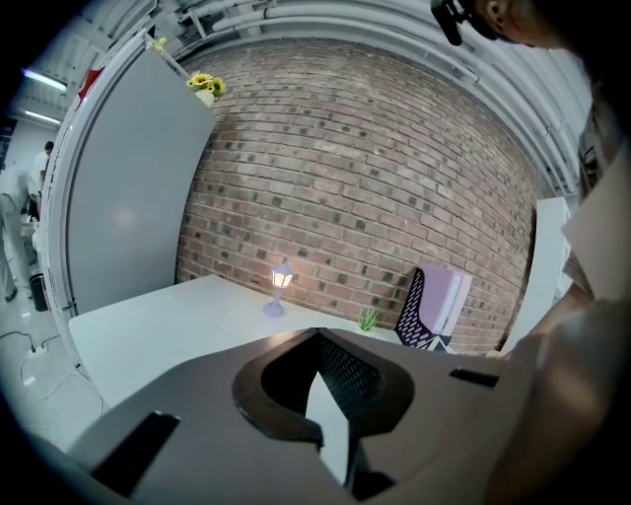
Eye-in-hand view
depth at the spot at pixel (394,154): 56.4 centimeters
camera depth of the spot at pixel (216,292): 51.0 centimeters
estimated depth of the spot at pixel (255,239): 62.8 centimeters
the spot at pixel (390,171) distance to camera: 57.2 centimeters
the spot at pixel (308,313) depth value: 59.1 centimeters
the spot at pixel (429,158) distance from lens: 55.2 centimeters
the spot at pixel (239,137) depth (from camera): 59.8 centimeters
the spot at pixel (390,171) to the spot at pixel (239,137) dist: 75.8 centimeters
